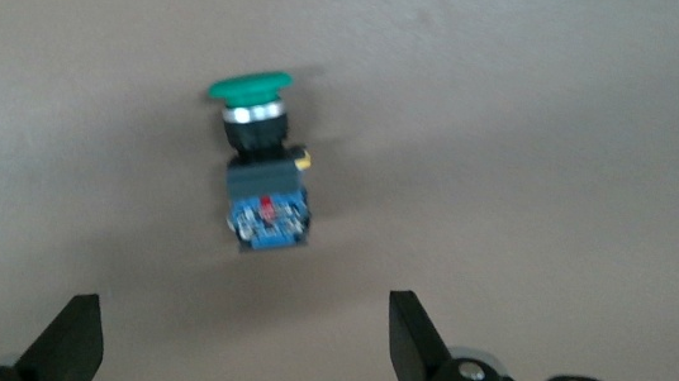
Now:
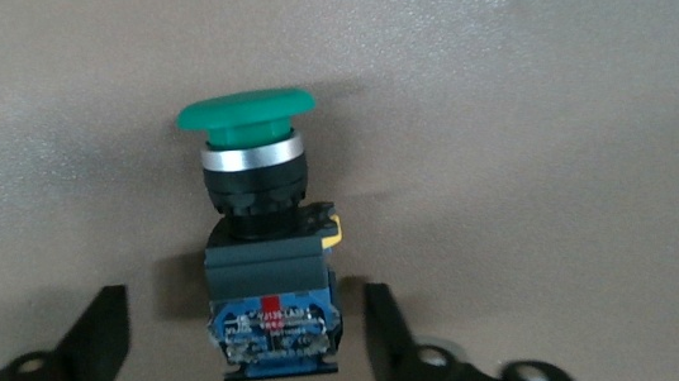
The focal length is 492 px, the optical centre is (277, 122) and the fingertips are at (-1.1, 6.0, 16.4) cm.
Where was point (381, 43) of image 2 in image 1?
[336, 42]
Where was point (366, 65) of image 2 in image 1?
[327, 56]
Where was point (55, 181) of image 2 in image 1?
[124, 134]
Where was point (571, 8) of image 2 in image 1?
[458, 19]
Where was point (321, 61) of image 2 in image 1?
[297, 54]
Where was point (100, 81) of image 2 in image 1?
[153, 69]
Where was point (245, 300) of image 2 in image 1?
[250, 199]
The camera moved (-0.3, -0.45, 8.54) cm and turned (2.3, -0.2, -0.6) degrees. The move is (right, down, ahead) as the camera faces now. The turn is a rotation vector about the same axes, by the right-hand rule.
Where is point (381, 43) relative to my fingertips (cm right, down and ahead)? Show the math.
In image 1: (336, 42)
Lens distortion: small
With the camera's turn undone = (336, 42) rotated by (-2.3, 0.2, 0.6) degrees = (338, 63)
Disparity in x = 338 - 381 = -43 px
Pixels from centre = 338 - 277 = 61 px
Depth = (focal length · move right - pixels from centre · move ahead) / disparity = (492 · (-0.3) - 61 · 8.54) / (-43) = (-147.6 - 520.94) / (-43) = -668.54 / (-43) = 15.5 cm
Right of the camera = (x - centre x) · depth / focal length = (381 - 277) · 15.5 / 492 = 3.3 cm
Down from the camera = (y - centre y) · depth / focal length = (43 - 122) · 15.5 / 492 = -2.5 cm
From the fingertips = (right, down, depth) - fingertips = (3.3, -2.5, 15.5) - (-1.1, 6.0, 16.4) = (4.4, -8.5, -0.9) cm
Between the fingers? no
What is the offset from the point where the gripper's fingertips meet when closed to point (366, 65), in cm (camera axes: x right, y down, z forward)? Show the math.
In image 1: (327, 56)
Lens distortion: small
With the camera's turn undone = (327, 56) rotated by (-2.3, 0.2, 0.6) degrees = (329, 77)
Disparity in x = 329 - 366 = -37 px
Pixels from centre = 329 - 277 = 52 px
Depth = (focal length · move right - pixels from centre · move ahead) / disparity = (492 · (-0.3) - 52 · 8.54) / (-37) = (-147.6 - 444.08) / (-37) = -591.68 / (-37) = 16.0 cm
Right of the camera = (x - centre x) · depth / focal length = (366 - 277) · 16.0 / 492 = 2.9 cm
Down from the camera = (y - centre y) · depth / focal length = (65 - 122) · 16.0 / 492 = -1.9 cm
From the fingertips = (right, down, depth) - fingertips = (2.9, -1.9, 16.0) - (-1.1, 6.0, 16.4) = (4.0, -7.9, -0.4) cm
Between the fingers? no
